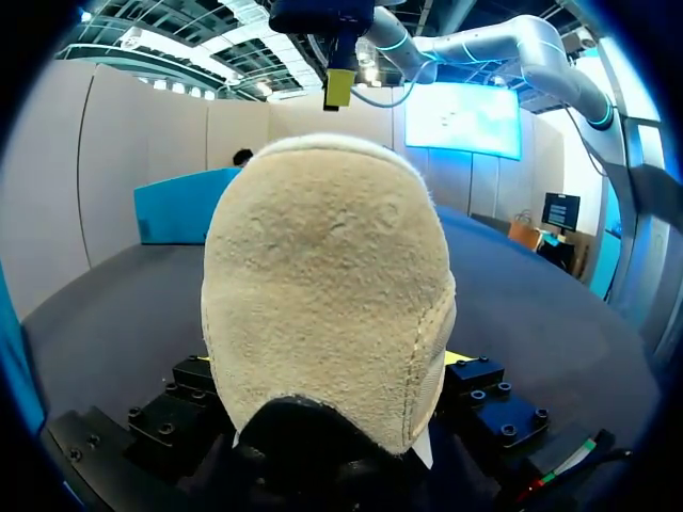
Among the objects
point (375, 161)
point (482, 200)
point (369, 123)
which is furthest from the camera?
point (369, 123)

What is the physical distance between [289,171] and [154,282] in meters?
0.312

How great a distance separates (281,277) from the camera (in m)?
0.048

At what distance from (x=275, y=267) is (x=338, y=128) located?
8.366ft

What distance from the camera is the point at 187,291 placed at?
0.217 metres

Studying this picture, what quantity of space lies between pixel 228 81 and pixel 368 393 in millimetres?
5250

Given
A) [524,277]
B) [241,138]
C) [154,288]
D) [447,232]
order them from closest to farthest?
[154,288], [524,277], [447,232], [241,138]

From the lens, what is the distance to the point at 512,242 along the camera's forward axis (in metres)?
0.438

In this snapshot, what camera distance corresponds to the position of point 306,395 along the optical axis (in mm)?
45

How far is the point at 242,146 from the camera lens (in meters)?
2.254

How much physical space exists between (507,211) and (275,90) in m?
4.615

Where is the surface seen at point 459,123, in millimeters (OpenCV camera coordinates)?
(1006, -1162, 1442)

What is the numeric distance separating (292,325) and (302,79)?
489.2cm

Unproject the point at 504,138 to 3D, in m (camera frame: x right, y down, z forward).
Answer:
(1.332, -0.999, 1.260)

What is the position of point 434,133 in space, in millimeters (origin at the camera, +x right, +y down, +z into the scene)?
(820, -1100, 1601)

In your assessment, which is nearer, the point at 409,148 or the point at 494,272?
the point at 494,272

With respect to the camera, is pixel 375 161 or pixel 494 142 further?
pixel 494 142

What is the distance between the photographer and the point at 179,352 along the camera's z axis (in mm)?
131

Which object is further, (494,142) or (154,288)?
(494,142)

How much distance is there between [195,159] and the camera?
182.1 centimetres

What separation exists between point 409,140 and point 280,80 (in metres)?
3.632

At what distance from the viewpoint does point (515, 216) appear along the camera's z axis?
152.9cm

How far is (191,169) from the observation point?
179.3 centimetres
